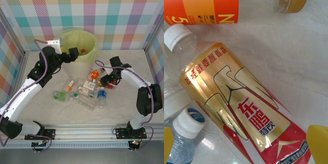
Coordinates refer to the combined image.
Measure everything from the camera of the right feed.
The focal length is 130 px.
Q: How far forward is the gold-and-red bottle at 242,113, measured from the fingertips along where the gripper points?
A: 2.5 cm.
